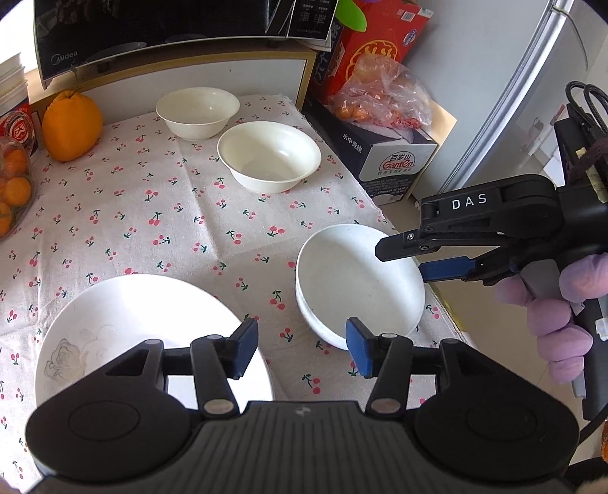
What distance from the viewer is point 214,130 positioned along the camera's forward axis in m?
0.33

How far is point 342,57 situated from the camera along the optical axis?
0.53m

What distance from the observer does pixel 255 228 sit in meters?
0.28

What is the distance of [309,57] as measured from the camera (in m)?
0.43

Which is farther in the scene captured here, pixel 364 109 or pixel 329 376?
pixel 364 109

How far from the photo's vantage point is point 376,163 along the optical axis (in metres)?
0.62

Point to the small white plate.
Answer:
[357,277]

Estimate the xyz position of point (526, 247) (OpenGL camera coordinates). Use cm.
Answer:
(15.8, 0.8, -15.2)

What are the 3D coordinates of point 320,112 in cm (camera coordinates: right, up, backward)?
(4.8, 37.2, -65.5)

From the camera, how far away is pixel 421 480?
3.5cm

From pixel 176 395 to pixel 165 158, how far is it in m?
0.28

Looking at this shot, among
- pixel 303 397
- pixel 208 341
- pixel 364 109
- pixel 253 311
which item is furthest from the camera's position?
pixel 364 109

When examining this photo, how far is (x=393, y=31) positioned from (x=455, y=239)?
2.064 feet

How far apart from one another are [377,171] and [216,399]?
2.190 feet

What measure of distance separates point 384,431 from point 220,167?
32.9 centimetres

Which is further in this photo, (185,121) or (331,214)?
(185,121)

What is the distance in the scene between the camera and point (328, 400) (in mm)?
206

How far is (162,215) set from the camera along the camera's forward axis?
0.875ft
